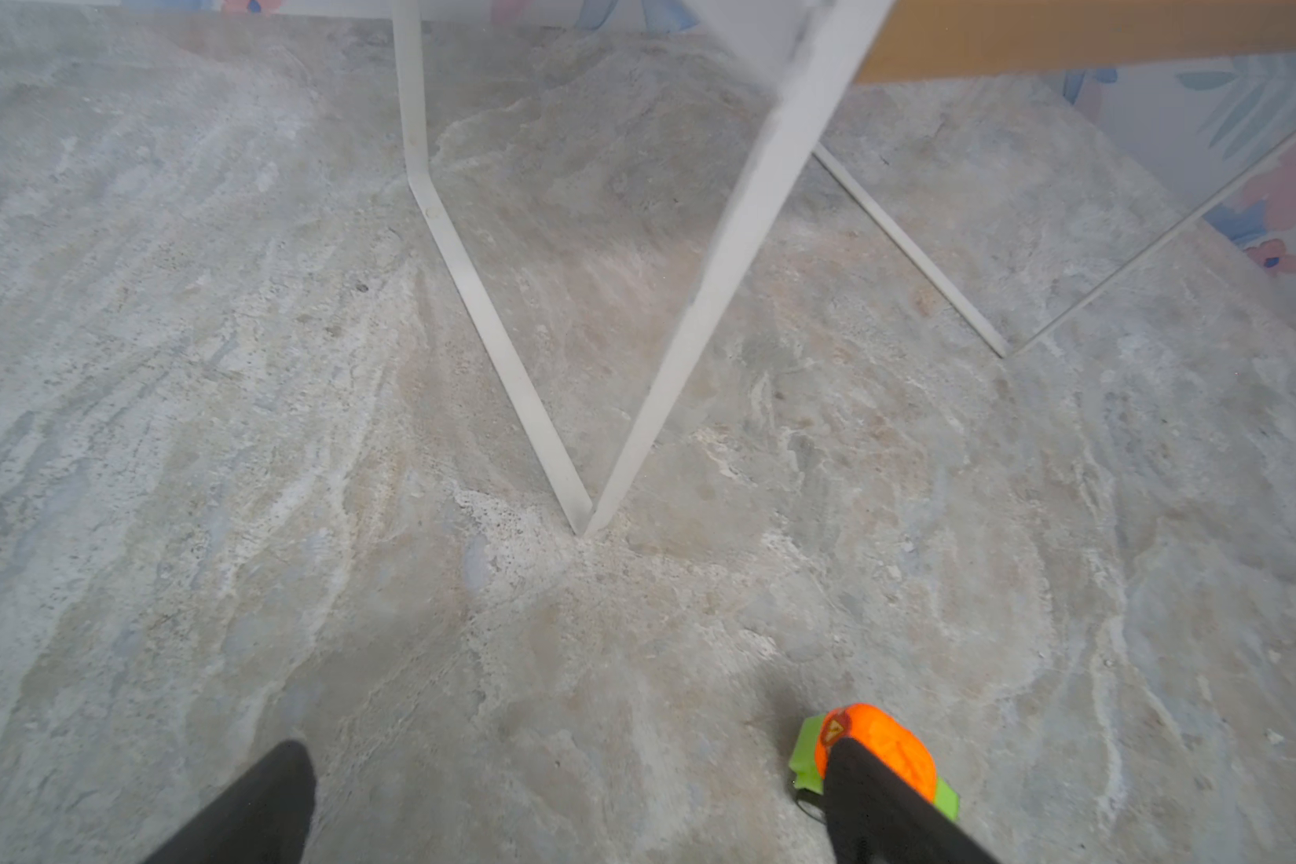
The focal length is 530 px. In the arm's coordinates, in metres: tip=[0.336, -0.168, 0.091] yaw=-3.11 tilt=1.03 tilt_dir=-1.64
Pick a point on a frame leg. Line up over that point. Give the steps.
Frame leg: at (845, 22)
Going straight down, the gripper lands at: (520, 789)
Gap right in the picture ~ 0.021 m
Gap up in the picture ~ 0.070 m
Picture right, in the arm's axes = (cos(yaw), sin(yaw)) = (cos(-3.11), sin(-3.11)) = (-1.000, -0.032)
Picture up, in the arm's axes = (-sin(yaw), cos(yaw)) = (0.032, -1.000)
Move = gap right * picture right + gap up * picture up = 0.021 * (-1.000, -0.032) + 0.070 * (0.032, -1.000) = (-0.019, -0.071) m
New position = tip + move = (0.336, -0.168) + (-0.019, -0.071) = (0.317, -0.239) m
Length of the move = sqrt((-0.019)**2 + (-0.071)**2) = 0.073 m
Lined up to begin with (within 0.02 m)? 0.073 >= 0.02, so no
